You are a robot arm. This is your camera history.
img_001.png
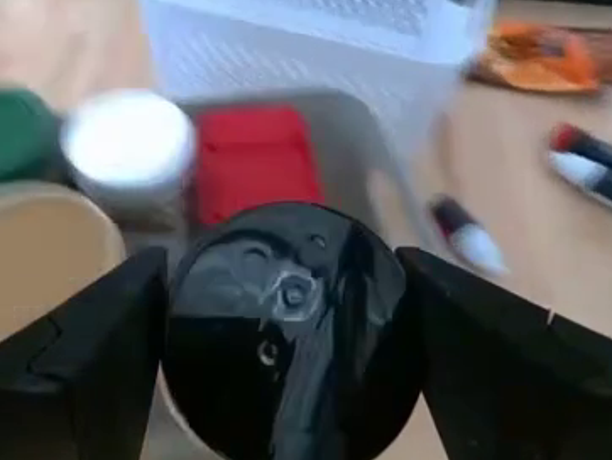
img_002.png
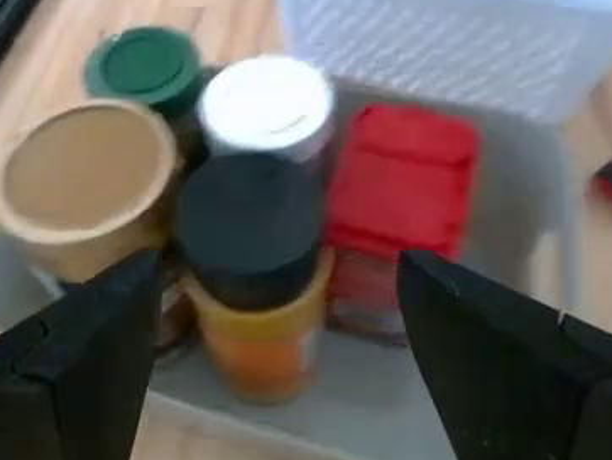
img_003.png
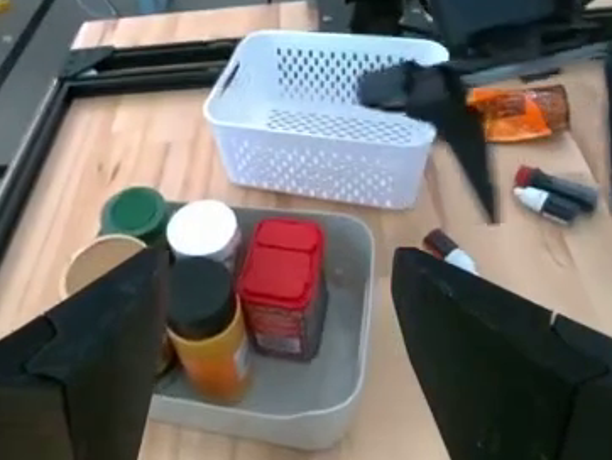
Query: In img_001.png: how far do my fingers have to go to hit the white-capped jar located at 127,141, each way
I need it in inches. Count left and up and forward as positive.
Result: 1.9, 0.1, 3.4
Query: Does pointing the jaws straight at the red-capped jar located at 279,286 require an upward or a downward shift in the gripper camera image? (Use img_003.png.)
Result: down
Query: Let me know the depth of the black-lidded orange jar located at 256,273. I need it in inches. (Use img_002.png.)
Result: 5.8
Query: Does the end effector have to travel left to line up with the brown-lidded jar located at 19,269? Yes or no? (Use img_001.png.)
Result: Yes
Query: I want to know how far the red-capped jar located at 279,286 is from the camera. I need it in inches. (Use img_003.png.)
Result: 13.4
